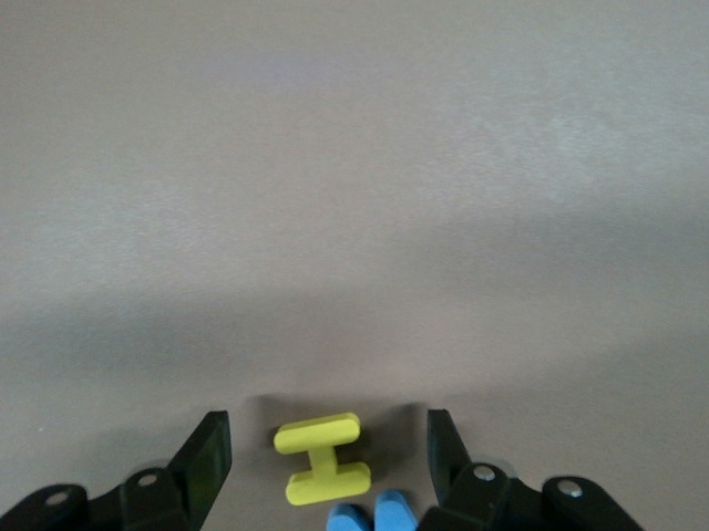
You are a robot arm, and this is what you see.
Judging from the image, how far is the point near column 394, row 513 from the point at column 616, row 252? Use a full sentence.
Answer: Measured point to point, the point near column 394, row 513 and the point at column 616, row 252 are 12.8 centimeters apart.
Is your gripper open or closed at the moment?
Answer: Open
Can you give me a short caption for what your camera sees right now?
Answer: Yellow I-shaped piece near gripper fingers
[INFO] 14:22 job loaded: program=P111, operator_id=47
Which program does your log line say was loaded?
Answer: P111
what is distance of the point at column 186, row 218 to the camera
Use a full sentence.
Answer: Relative to the camera, the point at column 186, row 218 sits at a depth of 16.2 centimeters.
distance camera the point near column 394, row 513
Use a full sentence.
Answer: The range from the camera to the point near column 394, row 513 is 15.9 centimeters.
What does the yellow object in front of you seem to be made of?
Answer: Plastic or foam
